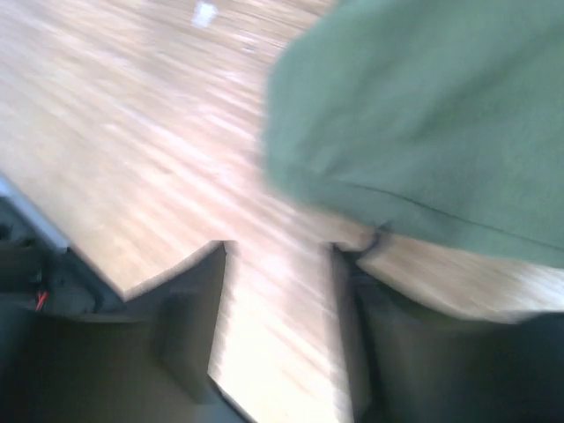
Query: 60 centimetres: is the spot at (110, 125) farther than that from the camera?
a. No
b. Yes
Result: a.
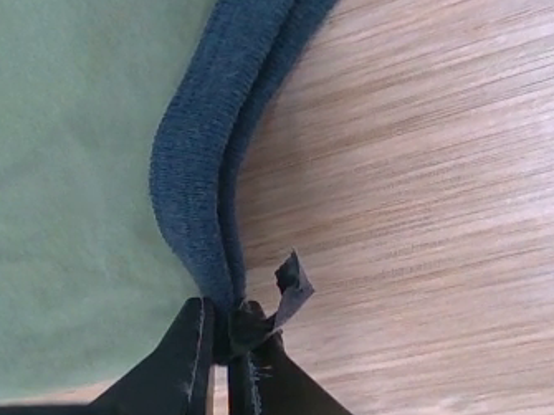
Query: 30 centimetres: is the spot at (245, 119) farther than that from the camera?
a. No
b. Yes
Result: a.
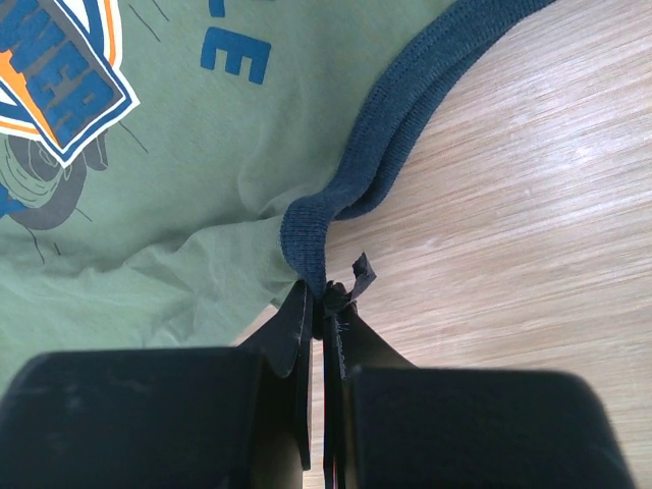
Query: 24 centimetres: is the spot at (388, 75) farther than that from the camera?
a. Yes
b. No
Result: b.
